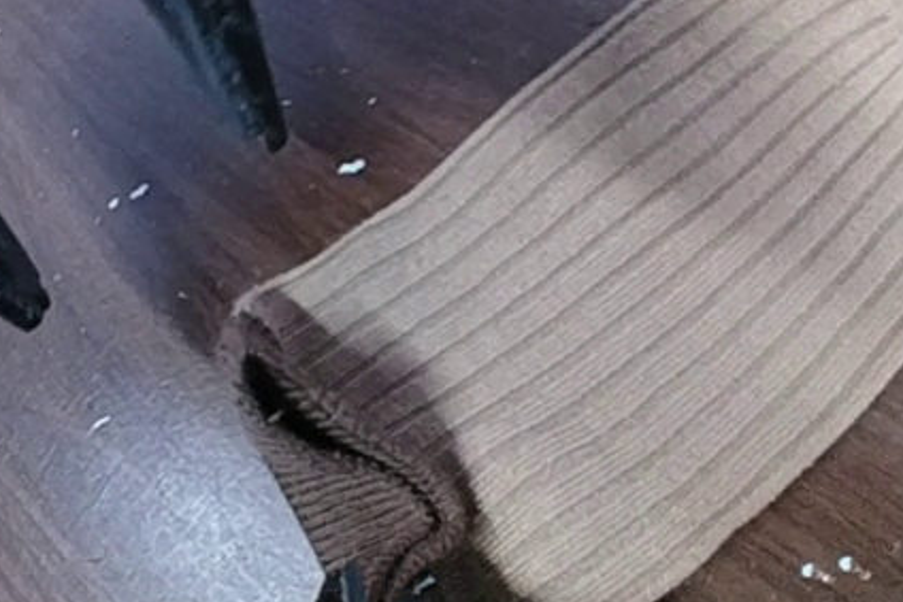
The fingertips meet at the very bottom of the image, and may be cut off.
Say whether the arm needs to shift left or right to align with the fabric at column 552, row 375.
right
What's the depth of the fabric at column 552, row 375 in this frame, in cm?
10.8
